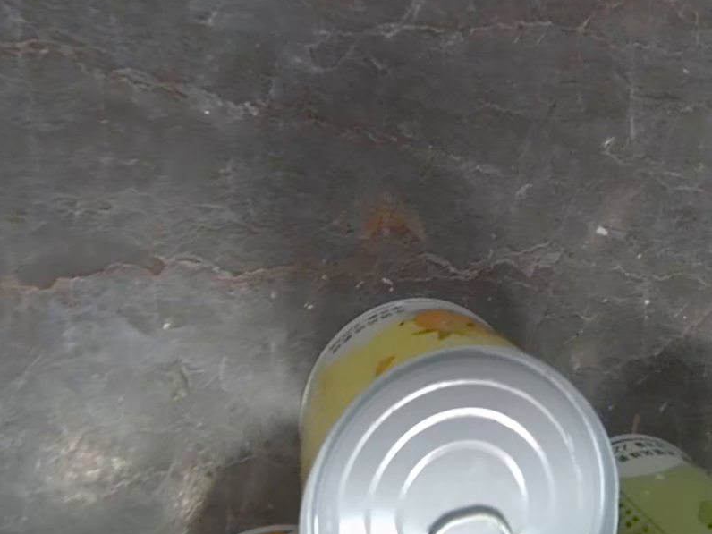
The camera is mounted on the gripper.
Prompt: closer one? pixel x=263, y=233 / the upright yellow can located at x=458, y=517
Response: the upright yellow can located at x=458, y=517

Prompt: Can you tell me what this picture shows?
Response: It looks down on a few cans with colorful labels standing on a dark, marbled stone-like surface with pale and rusty veins.

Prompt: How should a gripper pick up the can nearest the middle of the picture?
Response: Grasp it around its sides from above.

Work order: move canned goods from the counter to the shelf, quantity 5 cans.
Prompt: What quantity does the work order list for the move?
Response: 5 cans

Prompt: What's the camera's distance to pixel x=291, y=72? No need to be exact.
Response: 181mm

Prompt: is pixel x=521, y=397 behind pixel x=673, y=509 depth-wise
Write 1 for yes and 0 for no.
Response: 0

